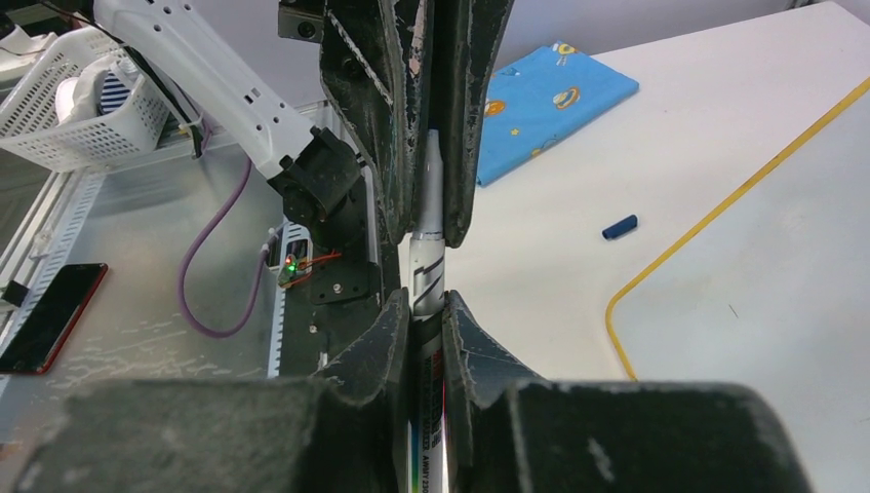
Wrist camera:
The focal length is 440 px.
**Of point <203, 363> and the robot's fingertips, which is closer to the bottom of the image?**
point <203, 363>

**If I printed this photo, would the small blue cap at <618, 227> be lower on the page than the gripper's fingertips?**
no

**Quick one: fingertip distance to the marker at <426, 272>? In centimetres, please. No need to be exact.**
about 3 centimetres

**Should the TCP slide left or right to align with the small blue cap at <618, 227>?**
right

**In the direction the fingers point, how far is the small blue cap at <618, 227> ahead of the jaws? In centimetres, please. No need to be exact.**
about 25 centimetres

